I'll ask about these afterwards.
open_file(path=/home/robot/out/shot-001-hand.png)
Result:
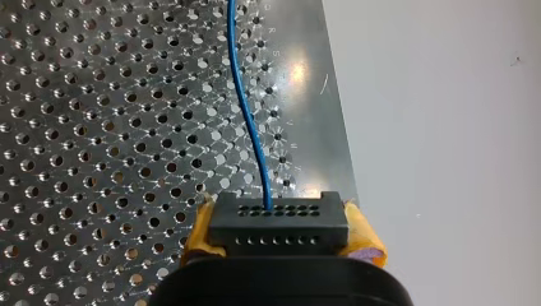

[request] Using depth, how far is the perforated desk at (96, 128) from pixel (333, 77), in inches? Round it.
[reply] 8
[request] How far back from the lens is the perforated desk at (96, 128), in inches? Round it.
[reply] 12
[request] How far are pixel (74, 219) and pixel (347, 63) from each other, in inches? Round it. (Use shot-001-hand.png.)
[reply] 10
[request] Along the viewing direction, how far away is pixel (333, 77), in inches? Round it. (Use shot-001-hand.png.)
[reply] 13
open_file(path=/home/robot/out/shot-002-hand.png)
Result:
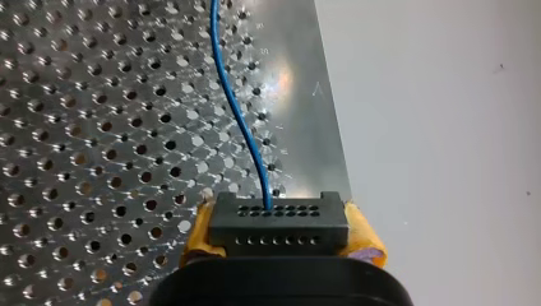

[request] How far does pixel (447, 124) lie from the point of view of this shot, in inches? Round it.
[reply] 13
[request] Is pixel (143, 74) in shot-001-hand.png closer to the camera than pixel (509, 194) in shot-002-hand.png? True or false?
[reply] true
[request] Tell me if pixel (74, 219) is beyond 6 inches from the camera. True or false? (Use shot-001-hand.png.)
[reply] true
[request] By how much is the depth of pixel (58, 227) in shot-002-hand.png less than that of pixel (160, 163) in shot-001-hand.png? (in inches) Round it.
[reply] 2
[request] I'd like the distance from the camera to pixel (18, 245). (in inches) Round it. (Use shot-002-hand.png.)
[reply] 10
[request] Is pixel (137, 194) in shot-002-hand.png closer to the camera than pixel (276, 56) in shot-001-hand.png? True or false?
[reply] true
